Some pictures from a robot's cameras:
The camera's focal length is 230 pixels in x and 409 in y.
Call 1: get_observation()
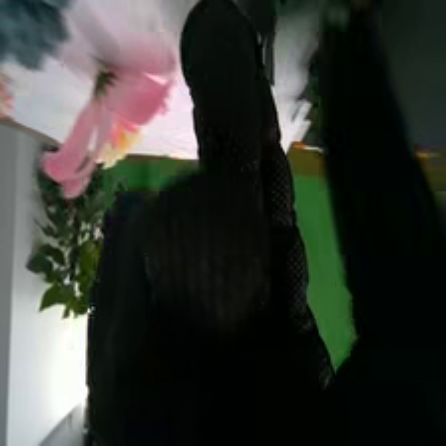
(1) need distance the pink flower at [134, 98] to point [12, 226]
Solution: The distance separating the pink flower at [134, 98] and point [12, 226] is roughly 10.0ft.
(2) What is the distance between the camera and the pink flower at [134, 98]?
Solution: From where the picture was taken, the pink flower at [134, 98] is about 0.4ft away.
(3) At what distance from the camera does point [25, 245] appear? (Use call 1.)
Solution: The camera sees point [25, 245] at a depth of 7.9ft.
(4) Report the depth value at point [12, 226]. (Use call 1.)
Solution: The depth of point [12, 226] is 7.6ft.
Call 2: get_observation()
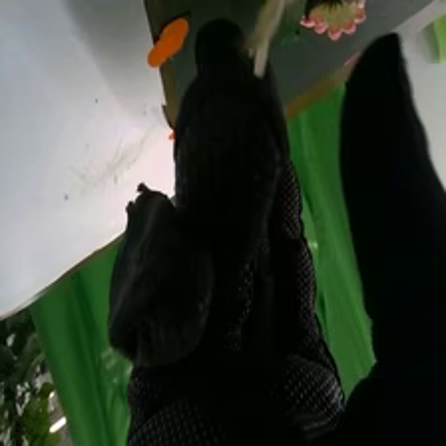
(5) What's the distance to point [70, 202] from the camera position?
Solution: The depth of point [70, 202] is 0.6ft.
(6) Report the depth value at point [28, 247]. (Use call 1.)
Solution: From the lens, point [28, 247] is about 8.0ft away.
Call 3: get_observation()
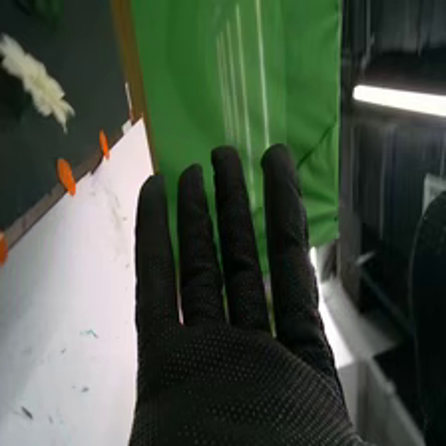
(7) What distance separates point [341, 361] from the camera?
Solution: Point [341, 361] appears at a camera distance of 9.5ft.
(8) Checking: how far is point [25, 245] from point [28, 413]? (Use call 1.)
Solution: The Euclidean distance from point [25, 245] to point [28, 413] measures 3.3ft.
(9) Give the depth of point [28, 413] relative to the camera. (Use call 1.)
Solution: Relative to the camera, point [28, 413] sits at a depth of 7.9ft.
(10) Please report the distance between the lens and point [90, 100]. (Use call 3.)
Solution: The range from the camera to point [90, 100] is 0.8ft.
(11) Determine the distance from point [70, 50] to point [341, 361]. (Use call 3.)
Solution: The actual distance between point [70, 50] and point [341, 361] is close to 10.9ft.
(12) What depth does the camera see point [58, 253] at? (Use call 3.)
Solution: The camera's distance to point [58, 253] comes out to 0.6ft.
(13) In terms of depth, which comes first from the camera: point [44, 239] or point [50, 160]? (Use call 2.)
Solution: From the camera's viewpoint, the closer of point [44, 239] and point [50, 160] is point [50, 160].
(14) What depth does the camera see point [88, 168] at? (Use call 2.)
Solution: The z-distance from the camera to point [88, 168] is 0.5ft.
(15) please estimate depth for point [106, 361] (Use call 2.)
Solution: Seen from the camera, point [106, 361] lies at a depth of 3.9ft.
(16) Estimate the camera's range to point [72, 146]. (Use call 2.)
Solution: The camera's distance to point [72, 146] comes out to 0.4ft.
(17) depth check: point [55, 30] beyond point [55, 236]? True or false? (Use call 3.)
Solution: true
